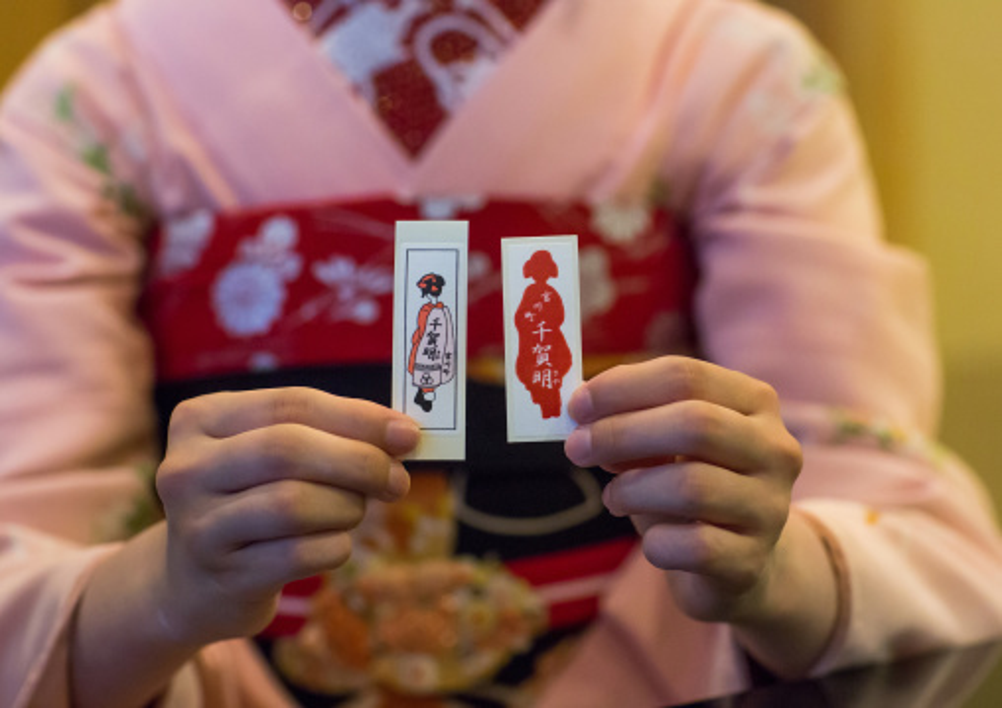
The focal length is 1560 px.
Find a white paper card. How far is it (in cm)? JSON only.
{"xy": [430, 334], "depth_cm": 52.0}
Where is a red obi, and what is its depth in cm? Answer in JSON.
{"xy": [350, 283], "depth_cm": 69.5}
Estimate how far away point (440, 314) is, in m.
0.520
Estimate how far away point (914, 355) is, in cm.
75.3
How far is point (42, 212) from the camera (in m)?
0.745
